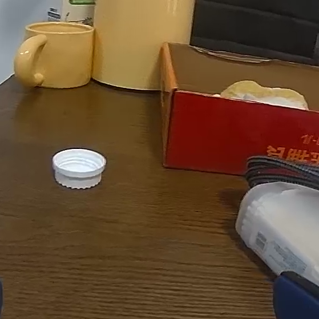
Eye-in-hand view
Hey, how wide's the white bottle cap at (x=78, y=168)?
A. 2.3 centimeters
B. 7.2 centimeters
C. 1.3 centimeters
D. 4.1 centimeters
D
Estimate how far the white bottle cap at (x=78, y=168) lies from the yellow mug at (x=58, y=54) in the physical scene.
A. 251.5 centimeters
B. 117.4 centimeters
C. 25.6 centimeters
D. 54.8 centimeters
C
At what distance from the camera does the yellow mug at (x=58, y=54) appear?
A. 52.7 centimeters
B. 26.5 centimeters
A
